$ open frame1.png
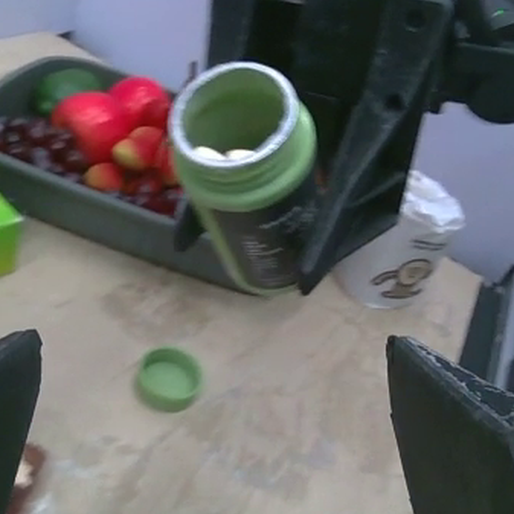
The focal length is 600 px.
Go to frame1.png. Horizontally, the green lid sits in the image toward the left.
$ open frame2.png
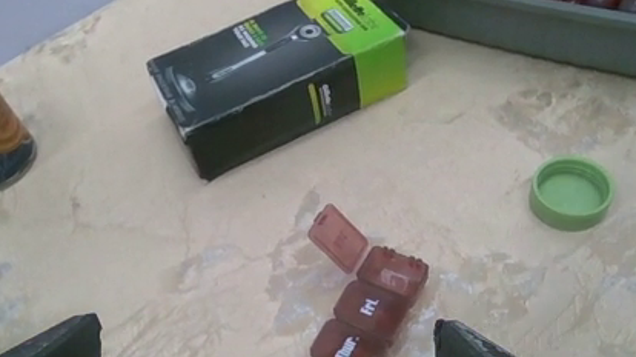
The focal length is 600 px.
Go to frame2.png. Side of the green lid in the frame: right.
